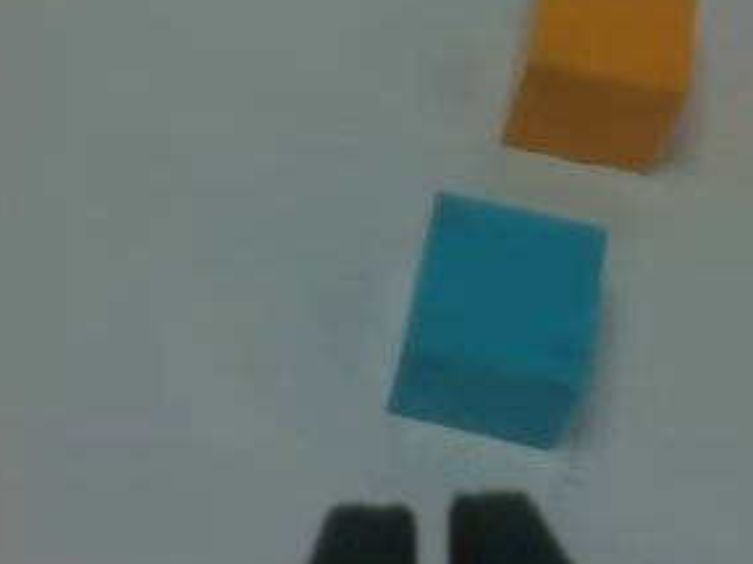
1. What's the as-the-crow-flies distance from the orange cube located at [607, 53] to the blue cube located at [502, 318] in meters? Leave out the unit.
0.078
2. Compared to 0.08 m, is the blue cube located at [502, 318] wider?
no
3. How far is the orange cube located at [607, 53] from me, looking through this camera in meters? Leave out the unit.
0.385
